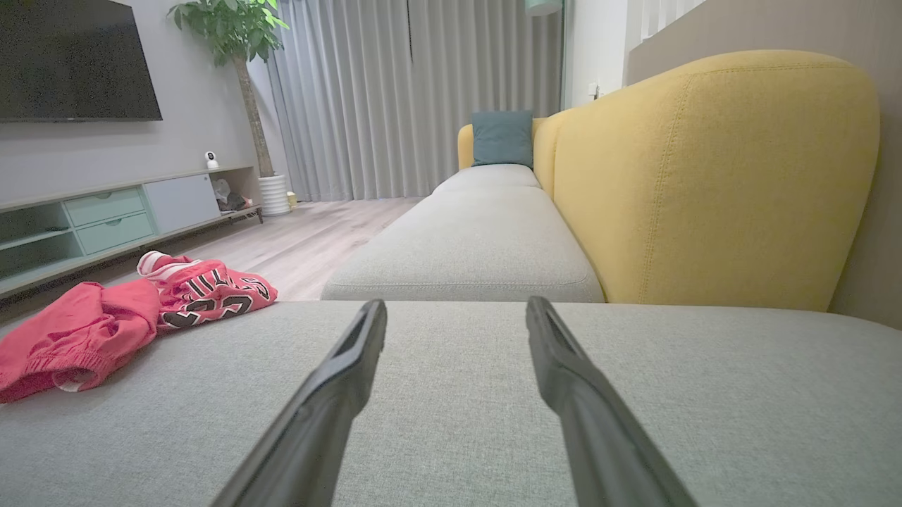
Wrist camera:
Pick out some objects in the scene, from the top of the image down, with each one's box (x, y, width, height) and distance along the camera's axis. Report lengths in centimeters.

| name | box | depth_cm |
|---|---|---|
| green potted tree | [168, 0, 122, 215] | 273.8 |
| grey curtain | [269, 0, 293, 201] | 354.5 |
| yellow grey sofa | [323, 51, 556, 260] | 44.7 |
| yellow grey sofa | [0, 54, 902, 453] | 25.4 |
| dark teal cushion | [472, 111, 61, 58] | 261.5 |
| red jersey | [137, 251, 141, 79] | 48.7 |

